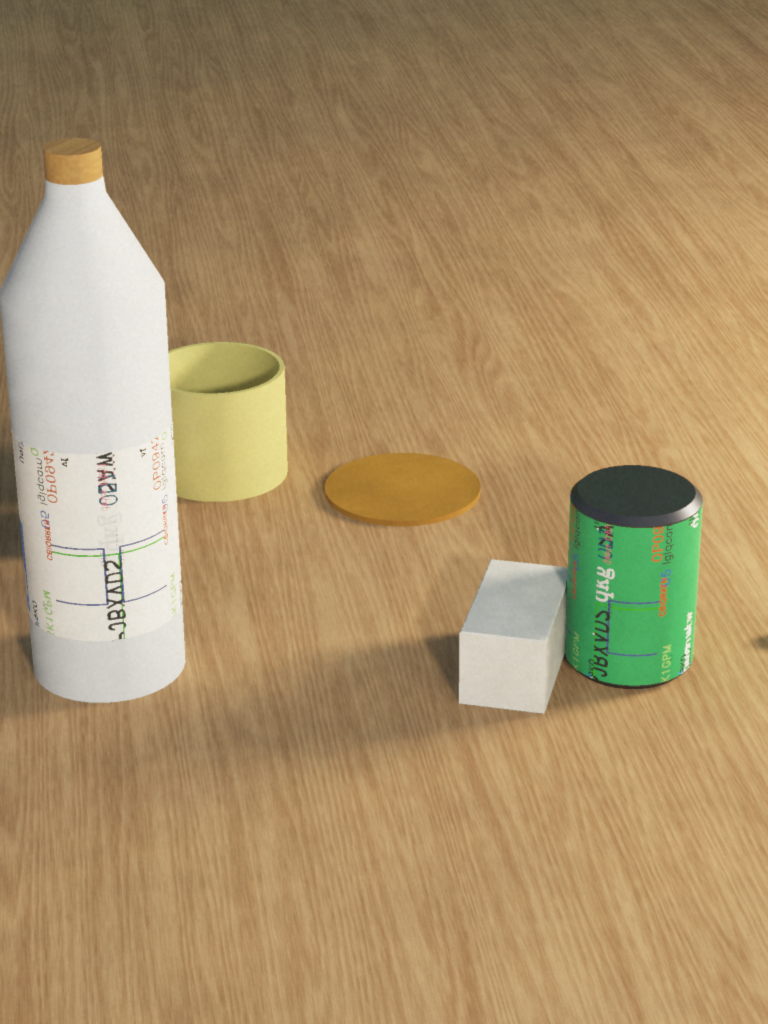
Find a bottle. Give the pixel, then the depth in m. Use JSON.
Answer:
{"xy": [93, 442], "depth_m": 1.176}

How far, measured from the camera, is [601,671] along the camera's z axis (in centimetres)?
125.2

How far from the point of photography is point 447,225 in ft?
6.46

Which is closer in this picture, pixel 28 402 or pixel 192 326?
pixel 28 402

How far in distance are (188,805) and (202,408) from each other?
0.36 m

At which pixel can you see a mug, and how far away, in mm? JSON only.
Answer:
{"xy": [229, 425], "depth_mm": 1452}

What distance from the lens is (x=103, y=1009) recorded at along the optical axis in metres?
1.01

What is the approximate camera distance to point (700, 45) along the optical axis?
2512 millimetres

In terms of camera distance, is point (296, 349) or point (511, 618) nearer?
point (511, 618)

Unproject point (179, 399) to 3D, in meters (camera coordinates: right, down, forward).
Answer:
(-0.134, -0.074, 1.448)

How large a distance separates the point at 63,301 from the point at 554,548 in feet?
1.33

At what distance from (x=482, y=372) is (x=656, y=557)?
47.9 centimetres

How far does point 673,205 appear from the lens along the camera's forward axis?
79.23 inches

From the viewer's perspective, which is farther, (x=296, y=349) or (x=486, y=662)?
(x=296, y=349)

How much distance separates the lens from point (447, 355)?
5.575 feet

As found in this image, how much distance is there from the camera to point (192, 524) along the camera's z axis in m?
1.45

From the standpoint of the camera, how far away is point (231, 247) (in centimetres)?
192.1

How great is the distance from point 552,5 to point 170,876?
5.908 feet

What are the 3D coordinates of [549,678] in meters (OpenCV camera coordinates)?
(0.093, 0.093, 1.238)
